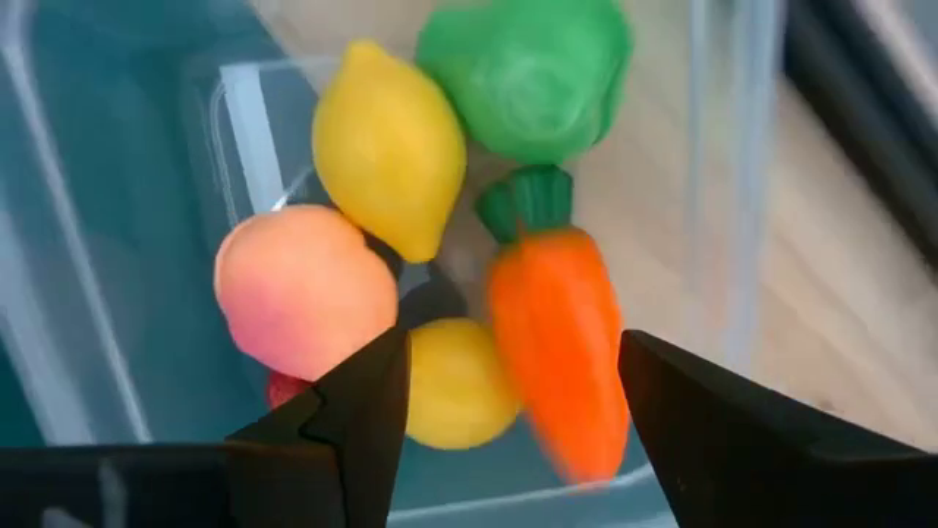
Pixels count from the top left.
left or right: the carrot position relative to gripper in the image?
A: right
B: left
A: right
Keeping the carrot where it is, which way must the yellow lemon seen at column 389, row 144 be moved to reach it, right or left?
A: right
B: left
A: right
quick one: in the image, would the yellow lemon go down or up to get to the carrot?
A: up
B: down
B: down
